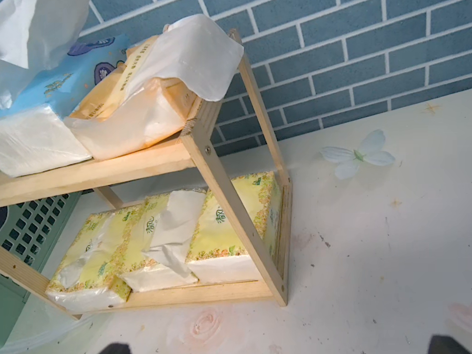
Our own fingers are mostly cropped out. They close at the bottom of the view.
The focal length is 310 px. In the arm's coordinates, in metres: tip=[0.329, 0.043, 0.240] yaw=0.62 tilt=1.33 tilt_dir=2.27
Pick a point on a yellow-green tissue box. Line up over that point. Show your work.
Yellow-green tissue box: pixel (85, 286)
Going straight down, the gripper lands: below the picture
Gap right in the picture ~ -0.295 m
Gap up in the picture ~ 0.164 m
Picture right, in the arm's axes = (cos(yaw), sin(yaw)) = (cos(0.62), sin(0.62)) = (0.814, 0.581)
Picture up, in the arm's axes = (-sin(yaw), cos(yaw)) = (-0.581, 0.814)
Move = gap right * picture right + gap up * picture up = -0.295 * (0.814, 0.581) + 0.164 * (-0.581, 0.814) = (-0.335, -0.038) m
Target = tip + move = (0.329, 0.043) + (-0.335, -0.038) = (-0.006, 0.005) m
Length of the move = sqrt((-0.335)**2 + (-0.038)**2) = 0.337 m
Already lined up (within 0.02 m)? 0.337 >= 0.02, so no
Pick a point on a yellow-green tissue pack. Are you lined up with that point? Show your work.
Yellow-green tissue pack: pixel (219, 261)
Going straight down, the gripper lands: below the picture
Gap right in the picture ~ -0.114 m
Gap up in the picture ~ 0.160 m
Picture right, in the arm's axes = (cos(yaw), sin(yaw)) = (cos(0.62), sin(0.62)) = (0.814, 0.581)
Picture up, in the arm's axes = (-sin(yaw), cos(yaw)) = (-0.581, 0.814)
Move = gap right * picture right + gap up * picture up = -0.114 * (0.814, 0.581) + 0.160 * (-0.581, 0.814) = (-0.186, 0.064) m
Target = tip + move = (0.329, 0.043) + (-0.186, 0.064) = (0.143, 0.107) m
Length of the move = sqrt((-0.186)**2 + 0.064**2) = 0.197 m
Lined up (within 0.02 m)? 0.197 >= 0.02, so no
